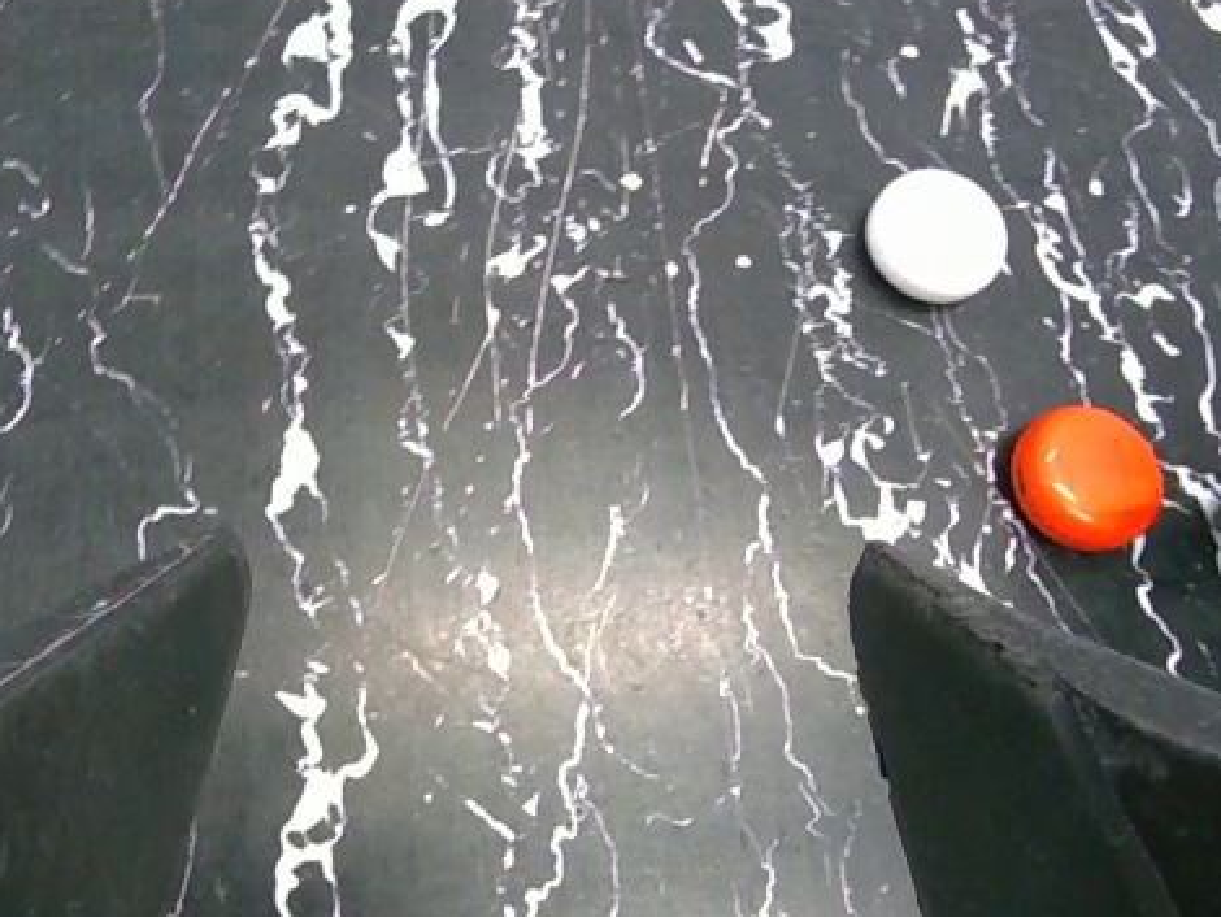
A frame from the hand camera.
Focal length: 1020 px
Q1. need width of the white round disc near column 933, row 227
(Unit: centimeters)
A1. 5.0

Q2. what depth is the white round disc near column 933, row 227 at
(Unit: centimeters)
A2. 35.6

